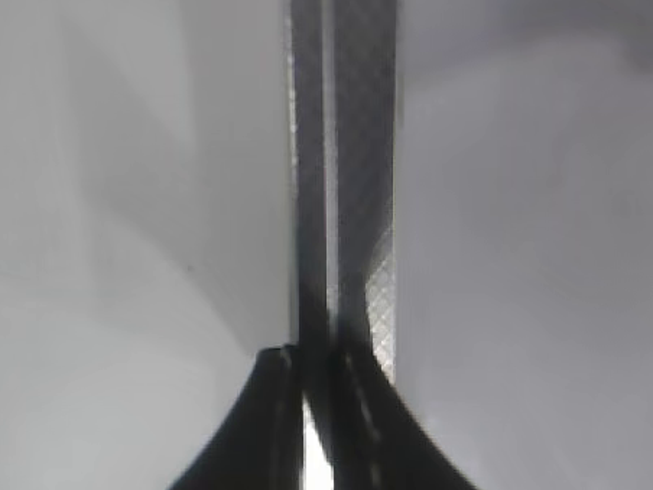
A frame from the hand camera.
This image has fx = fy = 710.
Depth to the spot at x=51, y=304, please. -> approx. 6.0 inches
Find which of the spot at x=178, y=471 and the spot at x=83, y=146 lies farther from the camera. -> the spot at x=178, y=471
Is the distance from the camera to the spot at x=269, y=379 greater than the distance to the spot at x=148, y=126? True or false? -> false
So how far away from us is the spot at x=122, y=245 in this picture? -> approx. 5.8 inches
